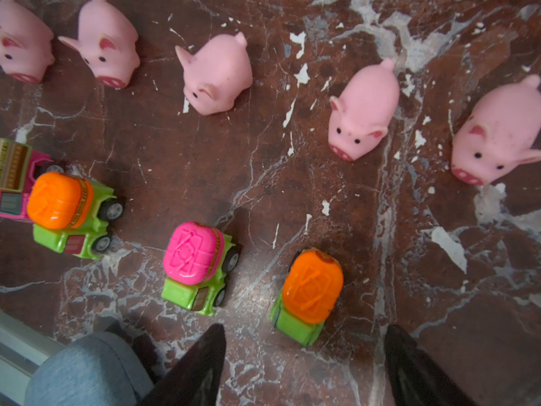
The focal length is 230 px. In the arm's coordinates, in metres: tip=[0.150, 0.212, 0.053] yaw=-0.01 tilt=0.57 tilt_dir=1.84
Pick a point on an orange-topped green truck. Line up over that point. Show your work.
Orange-topped green truck: pixel (72, 206)
Spot straight below the gripper: (304, 322)
Gap right in the image: about -0.135 m
Gap up in the image: about 0.053 m
Image right, in the arm's axes = (cos(yaw), sin(yaw)) = (cos(-0.01), sin(-0.01)) = (1.000, -0.010)
Image up, in the arm's axes = (-sin(yaw), cos(yaw)) = (0.010, 1.000)
Move = gap right * image right + gap up * image up = -0.135 * (1.000, -0.010) + 0.053 * (0.010, 1.000) = (-0.134, 0.054) m
Target = tip + move = (0.150, 0.212) + (-0.134, 0.054) = (0.016, 0.266) m
Distance to move = sqrt((-0.134)^2 + 0.054^2) = 0.144 m
Already lined up (within 0.02 m)? 0.144 >= 0.02, so no
